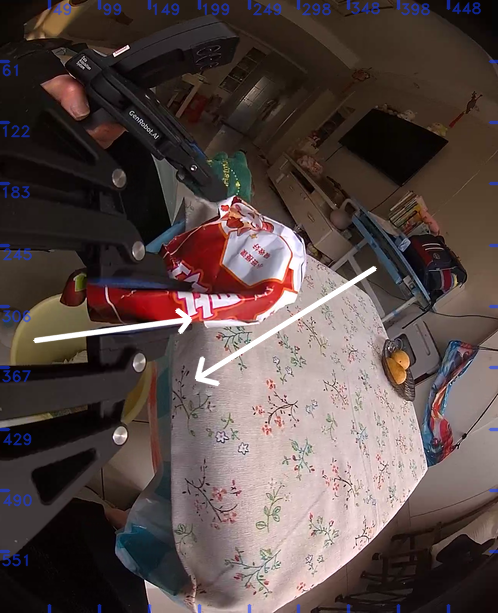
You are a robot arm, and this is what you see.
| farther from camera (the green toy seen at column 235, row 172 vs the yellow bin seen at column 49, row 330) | The yellow bin |
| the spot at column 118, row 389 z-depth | 65mm |
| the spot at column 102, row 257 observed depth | 64mm |
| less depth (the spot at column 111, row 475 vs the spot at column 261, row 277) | The spot at column 261, row 277 |
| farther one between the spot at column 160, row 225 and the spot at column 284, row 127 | The spot at column 284, row 127 |
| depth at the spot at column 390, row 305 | 1360mm |
